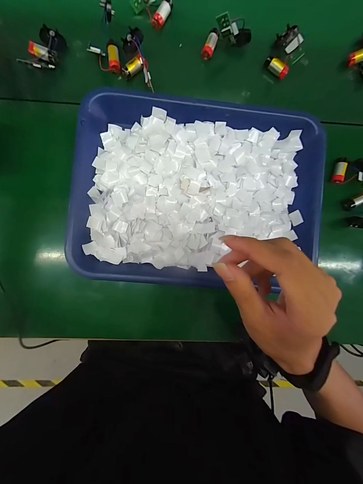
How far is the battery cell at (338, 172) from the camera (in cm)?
31.0
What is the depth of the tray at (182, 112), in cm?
28.7
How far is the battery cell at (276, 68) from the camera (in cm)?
30.7
